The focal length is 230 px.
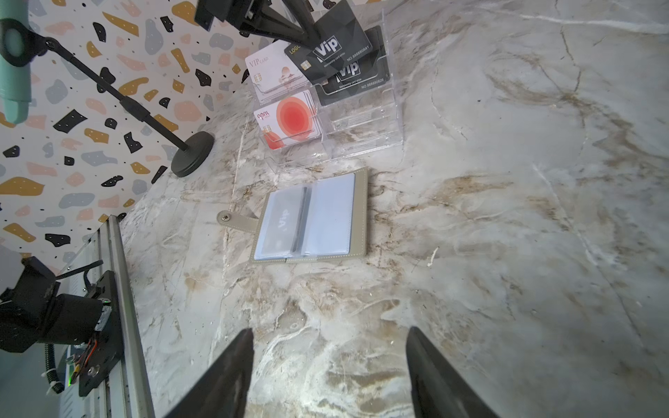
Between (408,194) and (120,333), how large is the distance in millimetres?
449

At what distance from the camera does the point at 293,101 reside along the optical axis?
0.311 metres

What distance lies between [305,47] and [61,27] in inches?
21.58

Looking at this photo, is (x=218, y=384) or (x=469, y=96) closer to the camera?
(x=218, y=384)

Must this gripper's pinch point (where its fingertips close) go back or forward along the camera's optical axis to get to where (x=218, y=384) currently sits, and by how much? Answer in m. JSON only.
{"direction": "back", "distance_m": 0.028}

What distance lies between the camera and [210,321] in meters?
0.290

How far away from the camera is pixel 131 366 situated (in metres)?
0.314

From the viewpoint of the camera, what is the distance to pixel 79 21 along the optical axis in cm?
45.6

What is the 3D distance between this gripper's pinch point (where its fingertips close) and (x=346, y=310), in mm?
134

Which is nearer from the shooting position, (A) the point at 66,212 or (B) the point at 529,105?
(B) the point at 529,105

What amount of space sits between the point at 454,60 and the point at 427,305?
0.967ft

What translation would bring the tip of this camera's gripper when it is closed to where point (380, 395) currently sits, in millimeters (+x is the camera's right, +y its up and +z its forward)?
(38, -84, 85)

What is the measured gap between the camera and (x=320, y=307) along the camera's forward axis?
23.5cm

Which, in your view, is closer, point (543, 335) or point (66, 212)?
point (543, 335)

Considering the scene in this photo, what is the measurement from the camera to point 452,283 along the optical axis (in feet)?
0.635

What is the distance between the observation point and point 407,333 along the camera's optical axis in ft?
0.628

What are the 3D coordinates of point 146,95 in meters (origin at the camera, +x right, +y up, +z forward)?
(-0.437, 0.250, 0.559)

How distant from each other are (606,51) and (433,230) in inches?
9.17

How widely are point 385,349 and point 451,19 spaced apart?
1.411 feet

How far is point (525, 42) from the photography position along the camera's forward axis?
0.893 ft

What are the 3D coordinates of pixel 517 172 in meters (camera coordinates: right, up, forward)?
(0.169, 0.029, 0.211)

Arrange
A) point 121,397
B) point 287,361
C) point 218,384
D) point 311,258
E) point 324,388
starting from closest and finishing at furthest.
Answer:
point 218,384, point 324,388, point 287,361, point 311,258, point 121,397

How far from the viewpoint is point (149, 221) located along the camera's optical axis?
488 mm

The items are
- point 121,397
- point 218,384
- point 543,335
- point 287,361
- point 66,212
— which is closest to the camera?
point 218,384

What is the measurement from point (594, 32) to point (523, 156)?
0.156 meters

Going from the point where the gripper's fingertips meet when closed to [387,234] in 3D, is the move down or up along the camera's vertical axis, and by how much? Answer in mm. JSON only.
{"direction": "up", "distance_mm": 25}

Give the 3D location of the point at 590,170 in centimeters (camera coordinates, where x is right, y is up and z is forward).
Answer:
(20.8, 2.8, 18.7)
